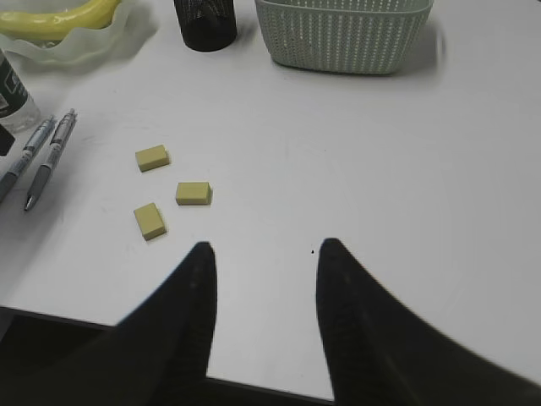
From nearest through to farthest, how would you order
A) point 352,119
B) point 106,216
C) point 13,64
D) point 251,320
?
1. point 251,320
2. point 106,216
3. point 352,119
4. point 13,64

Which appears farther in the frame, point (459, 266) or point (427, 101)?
point (427, 101)

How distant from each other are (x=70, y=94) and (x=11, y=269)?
237mm

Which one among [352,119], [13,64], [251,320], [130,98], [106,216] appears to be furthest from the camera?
[13,64]

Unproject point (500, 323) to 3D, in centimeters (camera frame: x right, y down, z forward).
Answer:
(17.3, 10.4, 31.8)

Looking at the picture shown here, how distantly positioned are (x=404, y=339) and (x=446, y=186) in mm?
355

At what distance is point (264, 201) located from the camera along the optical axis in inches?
15.79

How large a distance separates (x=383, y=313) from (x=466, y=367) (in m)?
0.020

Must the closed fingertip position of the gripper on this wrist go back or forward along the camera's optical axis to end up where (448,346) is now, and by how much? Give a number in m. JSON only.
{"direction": "back", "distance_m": 0.050}

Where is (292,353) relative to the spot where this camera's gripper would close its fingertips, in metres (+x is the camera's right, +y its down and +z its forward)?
(0.017, 0.100, 0.194)

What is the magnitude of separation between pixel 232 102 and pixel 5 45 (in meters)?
0.303

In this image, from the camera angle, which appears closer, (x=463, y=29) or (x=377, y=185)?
(x=377, y=185)

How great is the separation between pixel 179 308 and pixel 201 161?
1.193 feet

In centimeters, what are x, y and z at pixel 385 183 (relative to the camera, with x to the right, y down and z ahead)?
(11.1, -0.4, 40.5)

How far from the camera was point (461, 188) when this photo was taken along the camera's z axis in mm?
395

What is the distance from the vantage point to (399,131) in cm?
44.4

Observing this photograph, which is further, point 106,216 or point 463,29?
point 463,29

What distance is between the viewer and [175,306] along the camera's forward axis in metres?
0.083

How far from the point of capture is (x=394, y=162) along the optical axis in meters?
0.419

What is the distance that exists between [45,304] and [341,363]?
0.335 m

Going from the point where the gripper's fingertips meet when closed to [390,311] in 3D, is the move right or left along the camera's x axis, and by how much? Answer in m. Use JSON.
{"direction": "right", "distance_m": 0.024}

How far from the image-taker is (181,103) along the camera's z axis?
1.624 ft

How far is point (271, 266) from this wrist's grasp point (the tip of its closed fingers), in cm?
24.2

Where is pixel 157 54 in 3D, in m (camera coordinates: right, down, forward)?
(-0.153, -0.178, 0.558)

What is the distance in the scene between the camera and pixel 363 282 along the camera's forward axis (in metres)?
0.094

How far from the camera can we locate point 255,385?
0.304 metres

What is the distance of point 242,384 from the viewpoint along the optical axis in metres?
0.305
